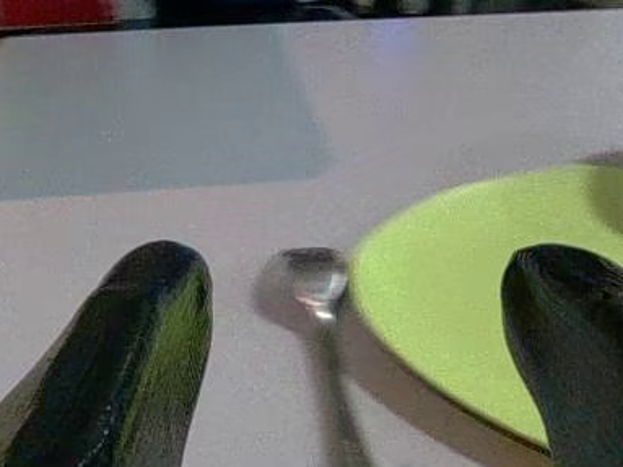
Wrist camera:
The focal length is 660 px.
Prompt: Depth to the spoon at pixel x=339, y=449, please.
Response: ~239mm

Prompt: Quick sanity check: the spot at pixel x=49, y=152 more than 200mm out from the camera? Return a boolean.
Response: true

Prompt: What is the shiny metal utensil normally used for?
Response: Eating or stirring food

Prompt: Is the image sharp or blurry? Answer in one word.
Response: Blurry

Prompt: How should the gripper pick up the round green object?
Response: Grip it gently by its rim and keep it level while lifting.

